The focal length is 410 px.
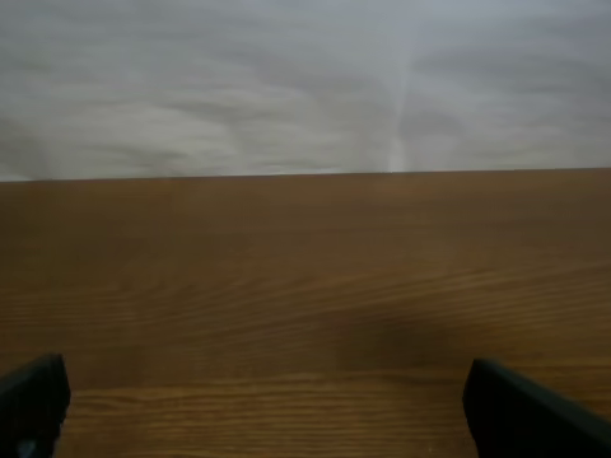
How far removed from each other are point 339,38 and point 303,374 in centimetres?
44.6

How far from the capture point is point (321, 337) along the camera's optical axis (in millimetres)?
349

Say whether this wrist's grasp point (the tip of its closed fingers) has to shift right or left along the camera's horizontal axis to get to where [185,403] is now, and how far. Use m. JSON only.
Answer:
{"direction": "left", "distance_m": 0.075}

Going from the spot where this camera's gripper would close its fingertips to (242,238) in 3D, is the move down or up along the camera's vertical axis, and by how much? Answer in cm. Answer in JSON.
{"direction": "up", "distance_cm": 2.5}

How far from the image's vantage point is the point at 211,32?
532 mm

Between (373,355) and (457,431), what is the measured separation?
0.08 m

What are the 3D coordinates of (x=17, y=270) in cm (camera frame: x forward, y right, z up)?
(40.0, -30.2, -4.4)

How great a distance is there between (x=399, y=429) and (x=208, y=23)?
50.6 centimetres

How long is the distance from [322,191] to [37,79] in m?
0.42

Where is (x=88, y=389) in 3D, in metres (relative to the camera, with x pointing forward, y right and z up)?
(0.287, -0.160, -0.119)

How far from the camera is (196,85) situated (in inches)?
22.11

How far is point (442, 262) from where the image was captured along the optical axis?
462 mm

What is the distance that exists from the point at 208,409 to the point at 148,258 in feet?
0.67

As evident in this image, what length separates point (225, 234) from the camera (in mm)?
484

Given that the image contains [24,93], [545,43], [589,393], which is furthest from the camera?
[545,43]

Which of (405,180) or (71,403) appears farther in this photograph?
(405,180)

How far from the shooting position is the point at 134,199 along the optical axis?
0.55 meters

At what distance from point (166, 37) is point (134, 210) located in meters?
0.23

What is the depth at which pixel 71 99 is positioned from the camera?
541mm

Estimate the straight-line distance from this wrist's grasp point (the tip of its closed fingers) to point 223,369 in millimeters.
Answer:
235

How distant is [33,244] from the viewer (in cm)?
44.4

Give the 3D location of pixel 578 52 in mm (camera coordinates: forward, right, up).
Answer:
(628, 385, 250)

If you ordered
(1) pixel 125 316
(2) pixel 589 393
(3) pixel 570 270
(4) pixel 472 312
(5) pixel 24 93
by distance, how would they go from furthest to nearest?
(5) pixel 24 93, (3) pixel 570 270, (4) pixel 472 312, (1) pixel 125 316, (2) pixel 589 393

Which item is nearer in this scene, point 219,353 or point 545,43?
point 219,353

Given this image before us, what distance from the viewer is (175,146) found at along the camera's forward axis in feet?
1.97

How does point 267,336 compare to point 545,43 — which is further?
point 545,43

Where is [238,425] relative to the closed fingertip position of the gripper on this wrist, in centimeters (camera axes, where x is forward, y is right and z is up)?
(17.7, -3.5, -9.6)
